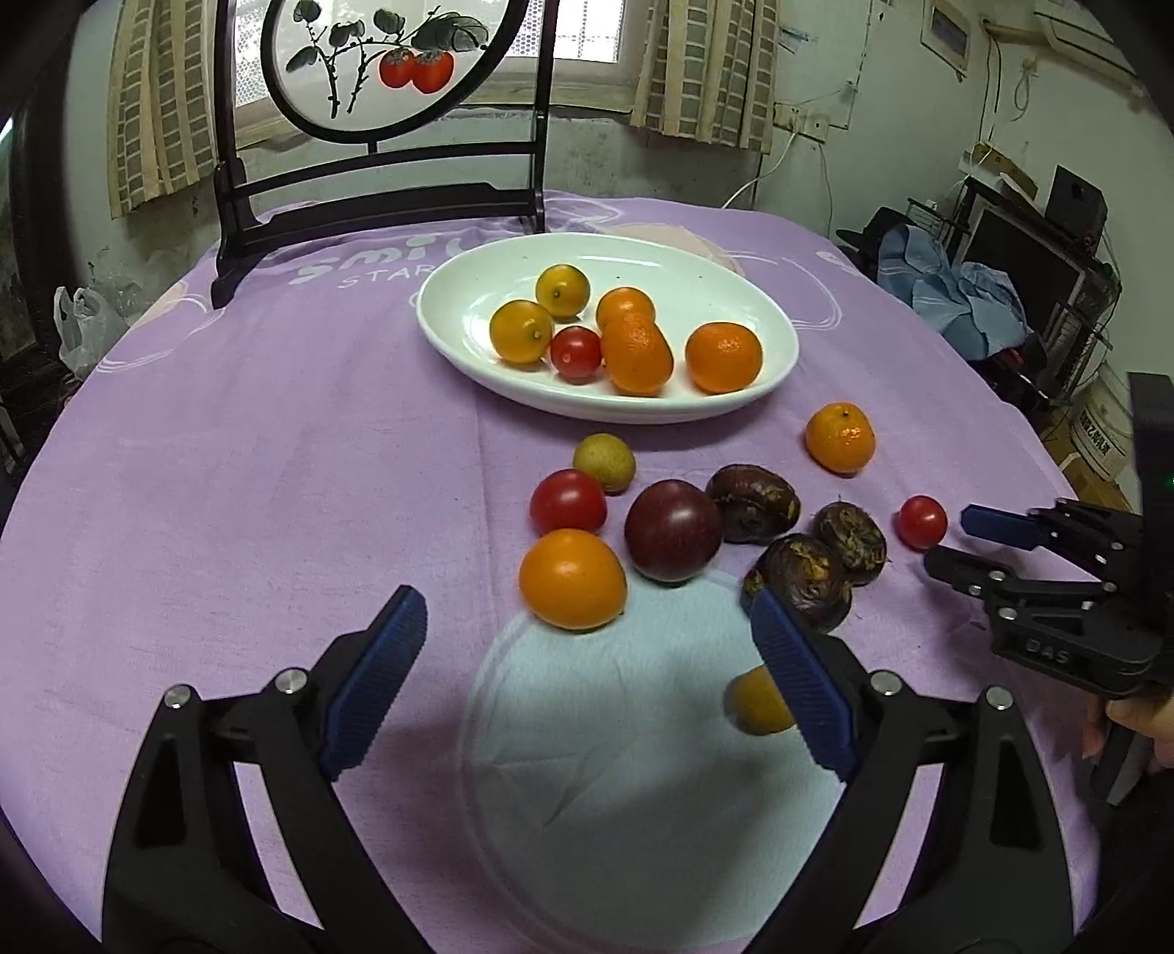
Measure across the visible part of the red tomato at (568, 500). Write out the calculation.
Real span ≈ 3.0 cm
Edge pixels: (530, 503), (606, 499)
Span in the image = √((606 - 530)² + (503 - 499)²) = 76 px
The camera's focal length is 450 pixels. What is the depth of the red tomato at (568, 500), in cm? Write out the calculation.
Depth = focal length × real span / span in the image = 450 × 3.0 / 76 = 17.8 cm
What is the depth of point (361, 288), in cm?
31.5
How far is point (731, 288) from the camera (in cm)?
33.8
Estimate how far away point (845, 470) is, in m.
0.224
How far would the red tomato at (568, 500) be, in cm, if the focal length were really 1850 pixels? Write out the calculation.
Depth = focal length × real span / span in the image = 1850 × 3.0 / 76 = 73.0 cm
